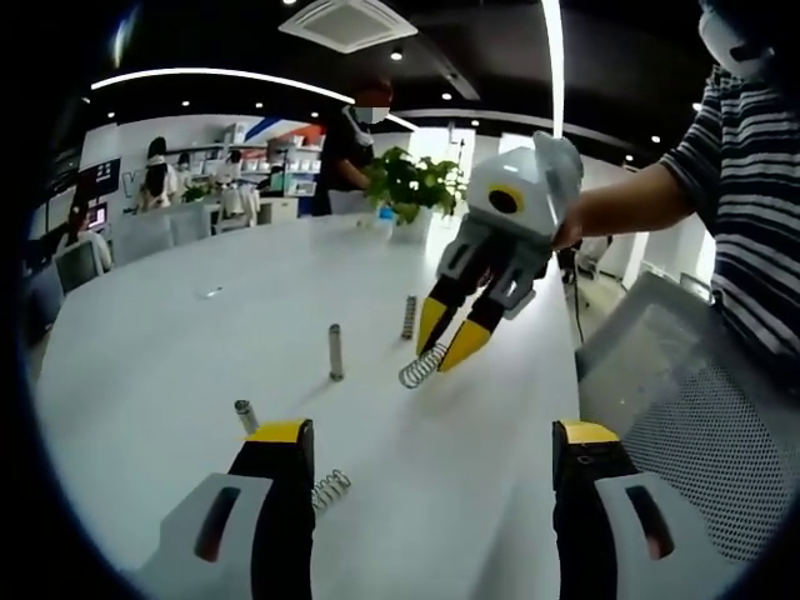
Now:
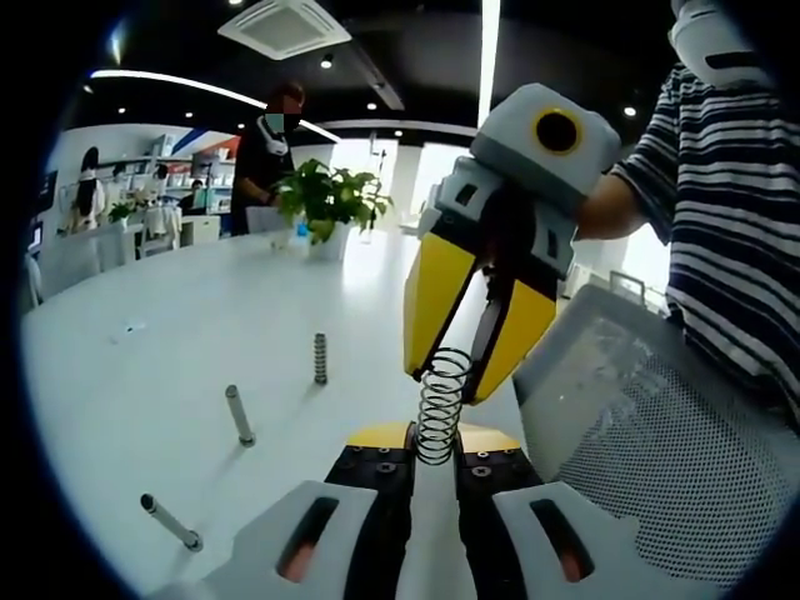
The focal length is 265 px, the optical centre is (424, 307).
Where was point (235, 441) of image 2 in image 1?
[325, 376]
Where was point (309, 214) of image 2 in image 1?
[394, 198]
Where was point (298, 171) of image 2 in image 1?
[381, 158]
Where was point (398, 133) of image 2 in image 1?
[474, 122]
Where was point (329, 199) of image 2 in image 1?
[413, 185]
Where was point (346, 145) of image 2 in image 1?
[424, 133]
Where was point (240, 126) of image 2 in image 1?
[314, 115]
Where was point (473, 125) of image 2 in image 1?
[548, 117]
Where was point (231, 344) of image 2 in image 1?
[324, 302]
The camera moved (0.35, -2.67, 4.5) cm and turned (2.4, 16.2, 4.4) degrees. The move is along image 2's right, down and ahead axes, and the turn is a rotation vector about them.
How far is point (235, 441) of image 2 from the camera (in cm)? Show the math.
Same point in image 1: (325, 376)
Lens distortion: too large to triangulate
Depth by eye ≈ 16.1 cm
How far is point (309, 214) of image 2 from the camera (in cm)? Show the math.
Same point in image 1: (394, 198)
Lens distortion: too large to triangulate
Depth by eye ≈ 70.9 cm
